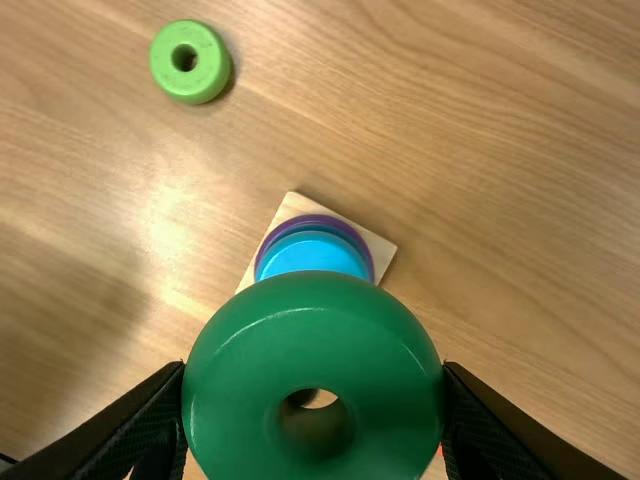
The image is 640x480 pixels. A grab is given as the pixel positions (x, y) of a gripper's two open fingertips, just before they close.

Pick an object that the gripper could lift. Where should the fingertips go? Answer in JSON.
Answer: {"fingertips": [[159, 106], [232, 27]]}

